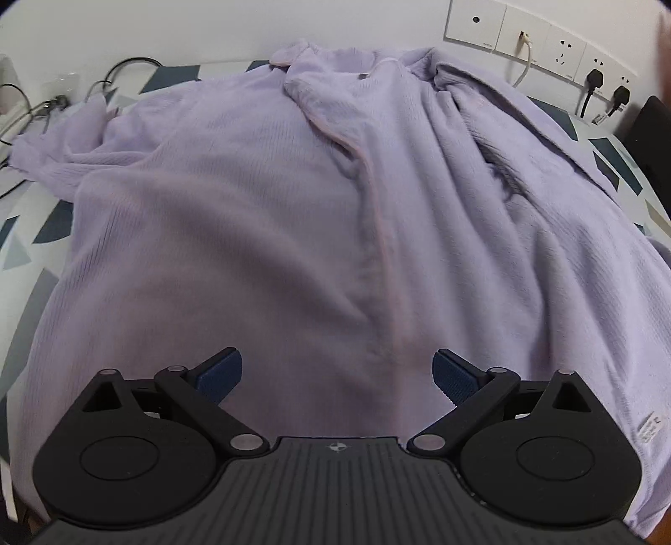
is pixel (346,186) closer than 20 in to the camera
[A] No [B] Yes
B
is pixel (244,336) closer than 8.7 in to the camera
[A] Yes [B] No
A
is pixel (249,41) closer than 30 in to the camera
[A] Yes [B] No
A
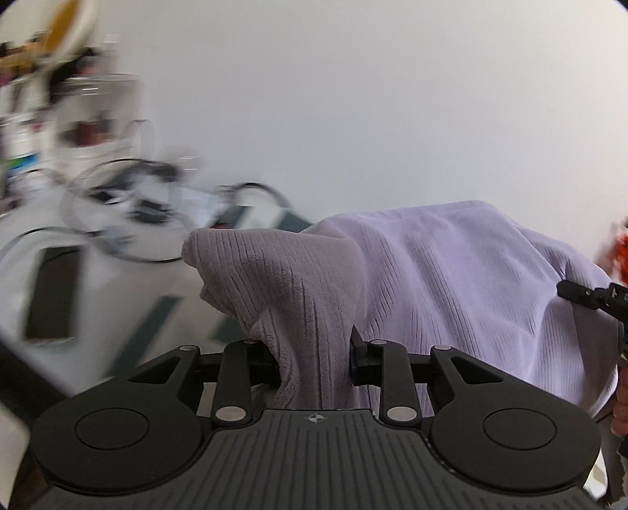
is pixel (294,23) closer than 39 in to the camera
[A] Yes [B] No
A
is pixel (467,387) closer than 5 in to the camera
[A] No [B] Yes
B
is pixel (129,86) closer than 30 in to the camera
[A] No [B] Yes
B
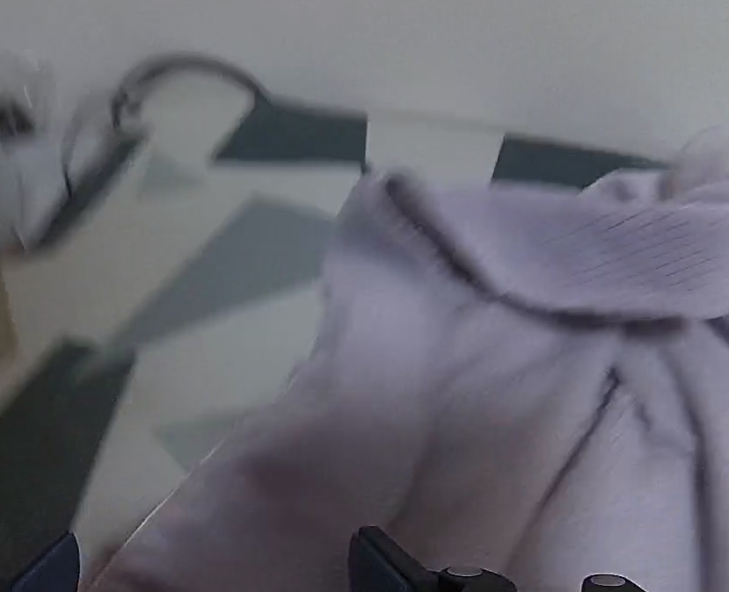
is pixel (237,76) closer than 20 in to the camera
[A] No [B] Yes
B
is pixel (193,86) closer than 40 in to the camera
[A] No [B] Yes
B
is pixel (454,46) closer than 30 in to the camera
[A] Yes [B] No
A
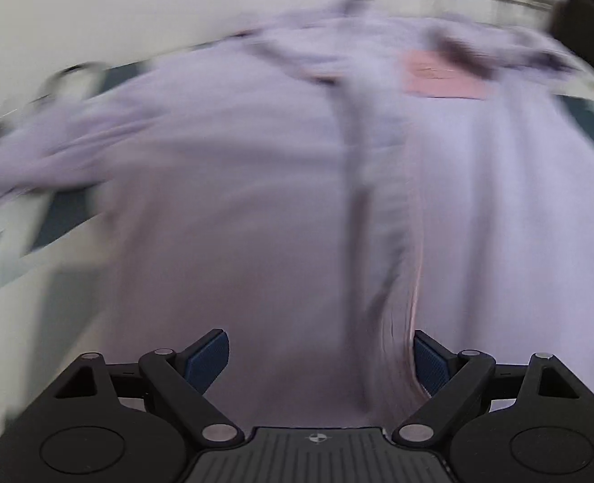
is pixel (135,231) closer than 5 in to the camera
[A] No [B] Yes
A
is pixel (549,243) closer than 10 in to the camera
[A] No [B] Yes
B
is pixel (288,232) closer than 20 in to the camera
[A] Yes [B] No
A
